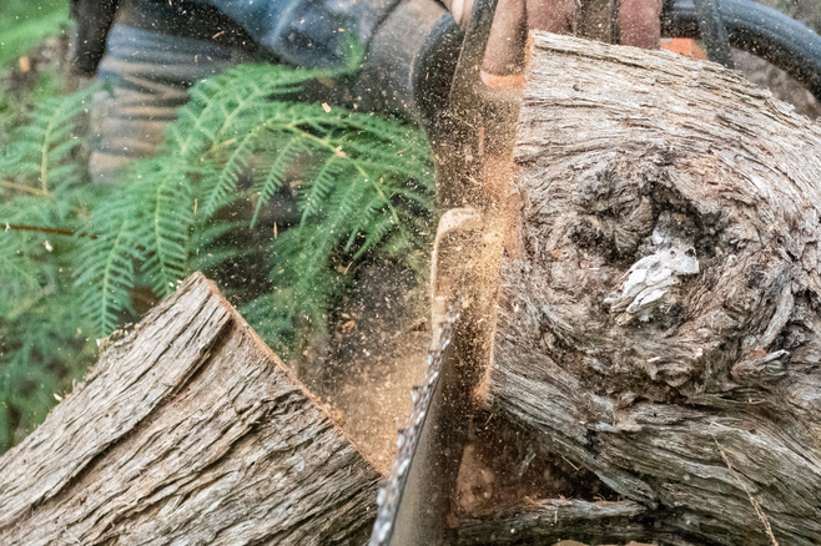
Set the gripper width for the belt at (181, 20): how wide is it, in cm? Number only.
3.6
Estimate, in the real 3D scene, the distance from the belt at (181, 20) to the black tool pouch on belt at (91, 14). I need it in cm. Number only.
10.2
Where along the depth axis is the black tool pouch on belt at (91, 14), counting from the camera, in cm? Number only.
83.7
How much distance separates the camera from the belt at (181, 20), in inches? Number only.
32.0
